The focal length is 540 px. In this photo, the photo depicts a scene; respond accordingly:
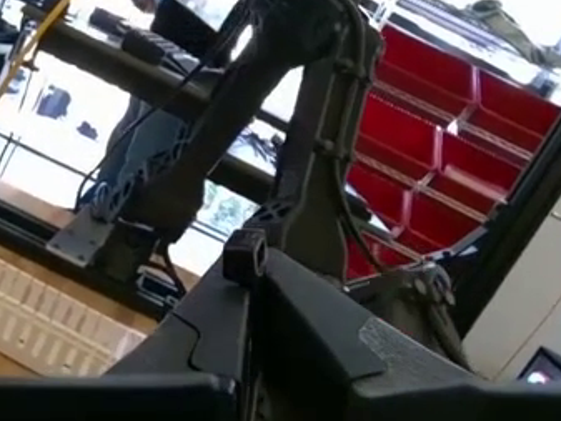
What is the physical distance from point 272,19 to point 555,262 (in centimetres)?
253.2

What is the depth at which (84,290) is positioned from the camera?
1.847ft

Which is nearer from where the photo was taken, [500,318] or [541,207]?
[541,207]

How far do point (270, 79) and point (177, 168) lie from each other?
0.446 feet

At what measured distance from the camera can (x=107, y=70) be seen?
34.86 inches

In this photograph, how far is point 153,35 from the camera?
0.961 metres

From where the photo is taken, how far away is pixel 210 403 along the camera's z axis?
0.114 feet

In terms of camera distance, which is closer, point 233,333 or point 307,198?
point 233,333

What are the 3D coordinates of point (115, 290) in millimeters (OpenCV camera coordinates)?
(-183, 89, 580)

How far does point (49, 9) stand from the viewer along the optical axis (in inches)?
34.66

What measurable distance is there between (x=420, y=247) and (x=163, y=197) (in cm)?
197.5

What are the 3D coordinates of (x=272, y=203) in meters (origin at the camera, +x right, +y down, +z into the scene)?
(-0.007, -0.005, 0.376)

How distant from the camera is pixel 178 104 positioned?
878mm

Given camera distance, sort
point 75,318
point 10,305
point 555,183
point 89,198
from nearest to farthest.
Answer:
point 10,305
point 75,318
point 555,183
point 89,198

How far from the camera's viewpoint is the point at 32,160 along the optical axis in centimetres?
267.7

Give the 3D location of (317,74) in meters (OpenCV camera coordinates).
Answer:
(0.025, -0.099, 0.394)

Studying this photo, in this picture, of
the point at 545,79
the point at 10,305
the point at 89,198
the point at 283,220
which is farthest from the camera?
the point at 545,79

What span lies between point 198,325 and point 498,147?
97.58 inches

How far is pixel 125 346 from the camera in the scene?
0.453 metres

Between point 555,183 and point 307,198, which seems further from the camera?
point 555,183

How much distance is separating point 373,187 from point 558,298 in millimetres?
1003

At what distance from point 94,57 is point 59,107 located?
2.004 metres

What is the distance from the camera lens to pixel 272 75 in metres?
0.485
